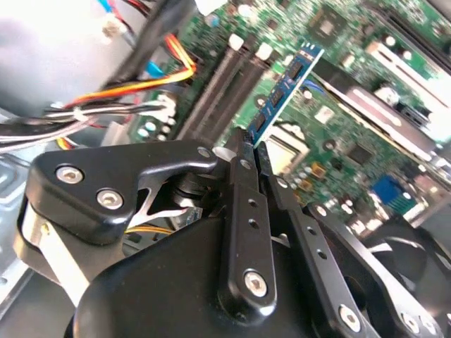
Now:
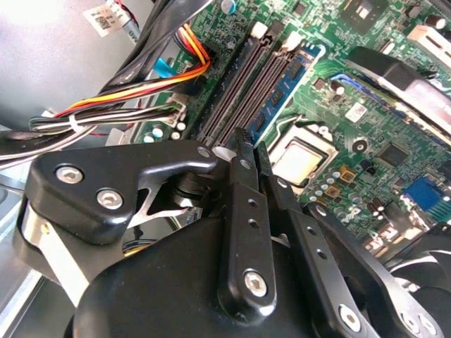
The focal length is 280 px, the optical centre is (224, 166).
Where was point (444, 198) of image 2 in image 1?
[403, 194]
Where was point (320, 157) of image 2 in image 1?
[294, 153]
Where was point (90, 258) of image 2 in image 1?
on the gripper
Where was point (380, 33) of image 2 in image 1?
[342, 47]
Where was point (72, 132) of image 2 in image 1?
[76, 121]
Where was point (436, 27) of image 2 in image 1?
[387, 43]
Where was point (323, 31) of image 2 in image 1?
[293, 43]
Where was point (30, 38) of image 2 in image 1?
[45, 41]
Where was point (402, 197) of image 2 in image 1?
[369, 193]
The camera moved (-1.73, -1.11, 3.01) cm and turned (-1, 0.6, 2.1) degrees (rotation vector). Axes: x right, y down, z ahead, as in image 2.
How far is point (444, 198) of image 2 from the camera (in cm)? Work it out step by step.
Match in image 1: (403, 194)
Lens distortion: small
Corrected for the turn = (403, 194) rotated by (1, -0.6, -2.1) degrees = (399, 182)
Parallax in x = 399 − 444 = -45 px
Pixels from centre = 399 − 224 = 175 px
Depth = (focal length × move right − pixels from centre × move ahead) ÷ parallax = (280 × (-1.73) − 175 × 3.01) ÷ (-45) = (-484.4 − 526.75) ÷ (-45) = -1011.15 ÷ (-45) = 22.5 cm
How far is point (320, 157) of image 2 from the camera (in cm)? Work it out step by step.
Match in image 1: (294, 153)
Lens distortion: small
Corrected for the turn = (294, 153) rotated by (1, -0.6, -2.1) degrees = (290, 146)
Parallax in x = 290 − 320 = -30 px
Pixels from centre = 290 − 224 = 66 px
Depth = (focal length × move right − pixels from centre × move ahead) ÷ parallax = (280 × (-1.73) − 66 × 3.01) ÷ (-30) = (-484.4 − 198.66) ÷ (-30) = -683.06 ÷ (-30) = 22.8 cm
